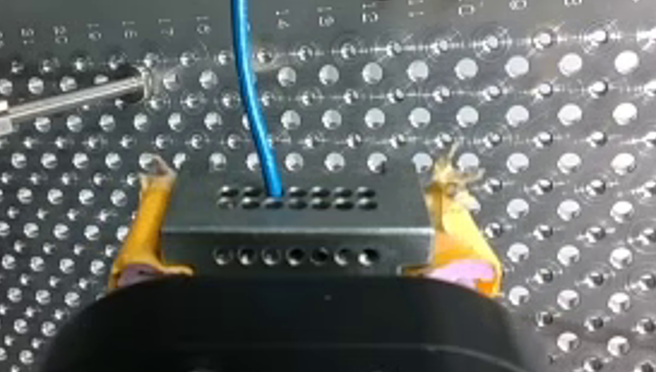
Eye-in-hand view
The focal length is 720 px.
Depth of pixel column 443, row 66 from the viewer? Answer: 30 cm
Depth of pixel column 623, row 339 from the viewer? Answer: 31 cm
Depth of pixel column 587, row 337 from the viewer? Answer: 32 cm
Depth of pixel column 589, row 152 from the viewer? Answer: 30 cm
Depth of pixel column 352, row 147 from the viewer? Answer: 33 cm
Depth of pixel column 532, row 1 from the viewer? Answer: 29 cm
